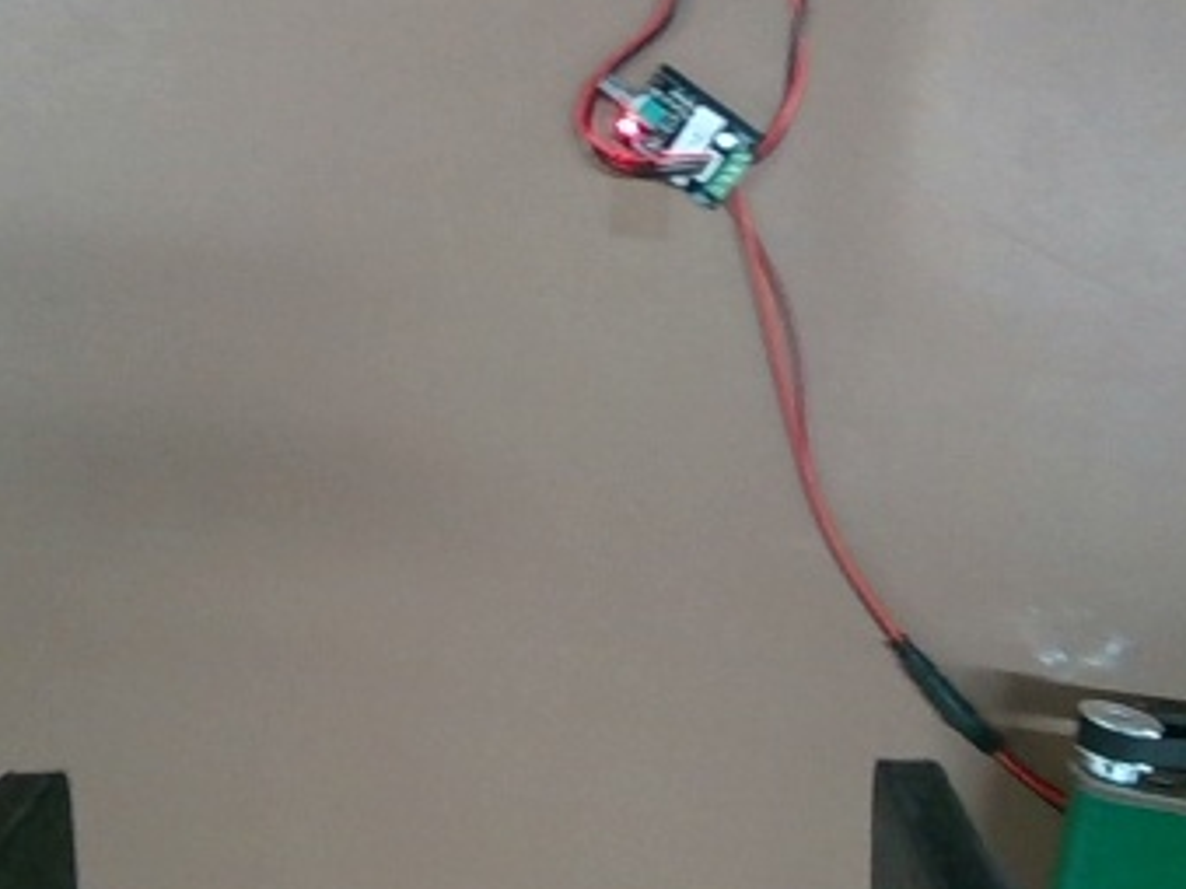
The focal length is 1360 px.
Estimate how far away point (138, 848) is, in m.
0.554
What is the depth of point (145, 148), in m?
0.534
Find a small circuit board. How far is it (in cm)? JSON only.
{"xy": [669, 120], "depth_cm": 52.1}
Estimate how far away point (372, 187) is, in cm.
53.4
